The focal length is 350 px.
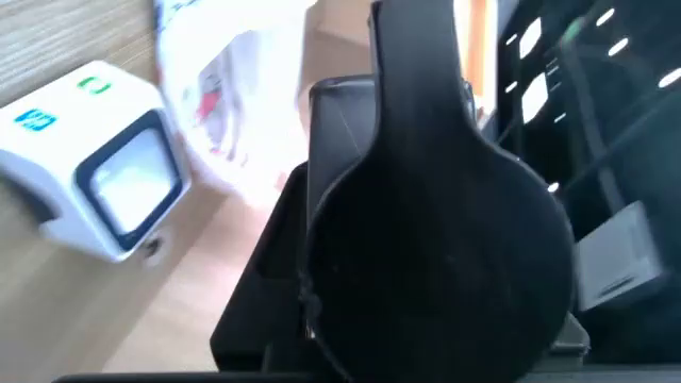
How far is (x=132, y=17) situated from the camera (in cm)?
25.9

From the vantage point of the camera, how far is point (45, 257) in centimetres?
27.5

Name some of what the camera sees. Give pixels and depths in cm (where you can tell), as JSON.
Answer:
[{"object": "shopping bag", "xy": [235, 86]}, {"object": "scanner", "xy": [101, 175], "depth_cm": 21.6}]

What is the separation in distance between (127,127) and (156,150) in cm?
3.5

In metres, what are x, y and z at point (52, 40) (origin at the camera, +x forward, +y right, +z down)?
(0.210, -0.174, -0.090)

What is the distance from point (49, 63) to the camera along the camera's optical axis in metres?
0.214

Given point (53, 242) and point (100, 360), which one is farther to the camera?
point (100, 360)

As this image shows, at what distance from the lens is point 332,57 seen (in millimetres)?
781

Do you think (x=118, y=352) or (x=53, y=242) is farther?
(x=118, y=352)

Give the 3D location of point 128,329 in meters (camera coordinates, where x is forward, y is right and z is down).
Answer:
(0.418, -0.256, 0.169)

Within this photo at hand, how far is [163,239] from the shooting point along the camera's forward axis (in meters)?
0.449

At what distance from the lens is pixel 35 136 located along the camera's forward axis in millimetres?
197

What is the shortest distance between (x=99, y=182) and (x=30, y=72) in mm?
73

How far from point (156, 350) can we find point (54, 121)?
1.014 feet

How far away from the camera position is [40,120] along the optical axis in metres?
0.203

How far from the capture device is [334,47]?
76.7cm

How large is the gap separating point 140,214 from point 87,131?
0.077 m

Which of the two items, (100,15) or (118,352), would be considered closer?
(100,15)
